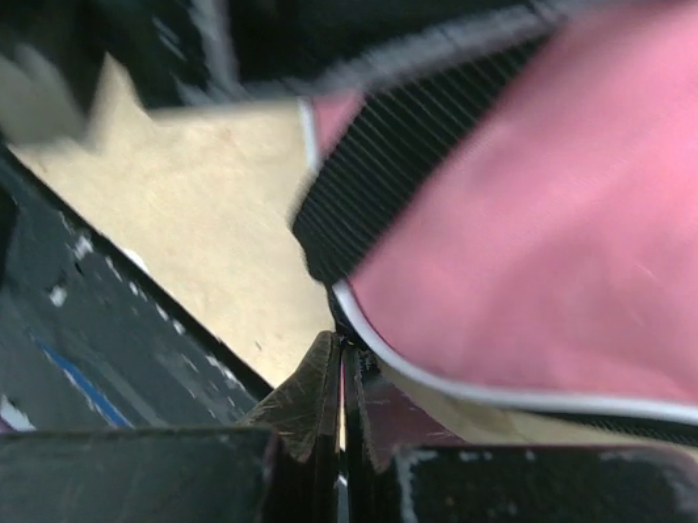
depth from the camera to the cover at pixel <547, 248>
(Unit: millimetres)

120

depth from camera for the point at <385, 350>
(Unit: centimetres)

13.6

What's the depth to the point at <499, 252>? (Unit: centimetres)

12.5

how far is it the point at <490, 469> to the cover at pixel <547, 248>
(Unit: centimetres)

9.8

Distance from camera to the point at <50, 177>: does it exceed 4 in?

yes

